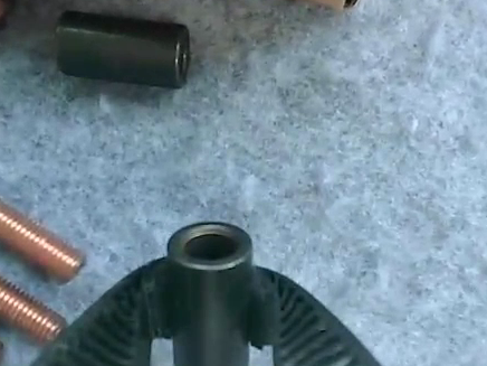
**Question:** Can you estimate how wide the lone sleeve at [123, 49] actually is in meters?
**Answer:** 0.017 m

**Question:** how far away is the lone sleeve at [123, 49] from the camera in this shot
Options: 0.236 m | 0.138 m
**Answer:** 0.138 m

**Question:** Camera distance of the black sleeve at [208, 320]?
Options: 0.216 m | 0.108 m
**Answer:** 0.108 m

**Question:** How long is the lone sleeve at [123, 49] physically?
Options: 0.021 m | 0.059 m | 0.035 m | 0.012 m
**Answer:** 0.035 m

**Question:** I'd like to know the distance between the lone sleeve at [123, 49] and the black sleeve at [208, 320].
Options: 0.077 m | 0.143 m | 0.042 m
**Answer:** 0.077 m

